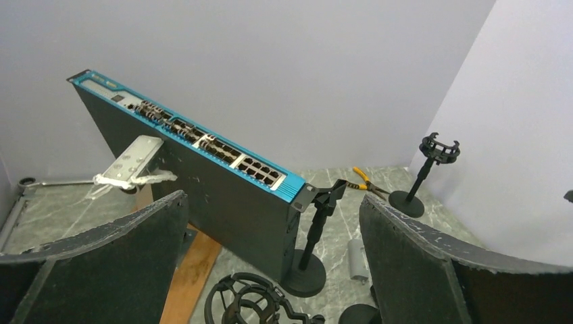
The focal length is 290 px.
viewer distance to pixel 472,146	35.0in
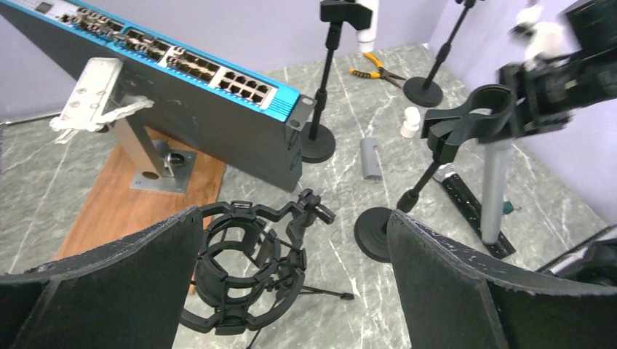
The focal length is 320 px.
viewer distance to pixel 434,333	3.7in
